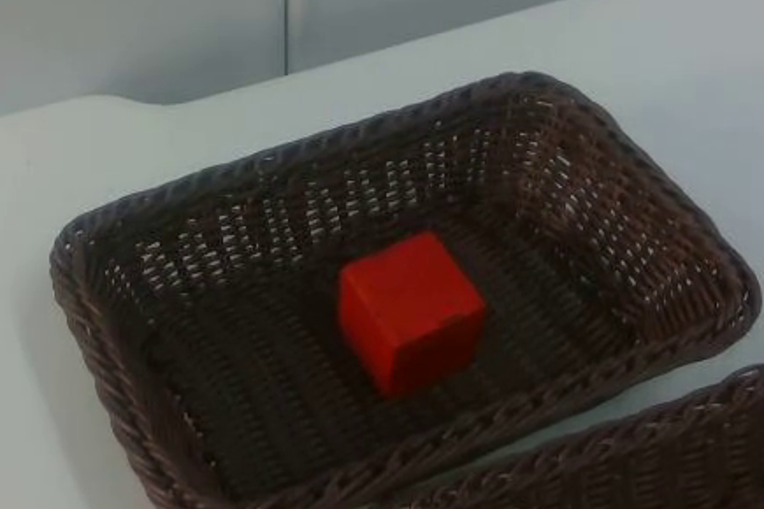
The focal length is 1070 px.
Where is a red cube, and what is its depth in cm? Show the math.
Pixel: (411, 311)
Endpoints: (380, 252), (443, 377)
Size in the image = √((443 − 380)² + (377 − 252)²) = 140 px
True size ≈ 6.7 cm
Depth = focal length × true size ÷ size in the image = 1070 × 6.7 ÷ 140 = 51.2 cm
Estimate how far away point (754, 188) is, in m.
0.62
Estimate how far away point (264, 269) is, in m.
0.56
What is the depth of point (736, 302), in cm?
48.2
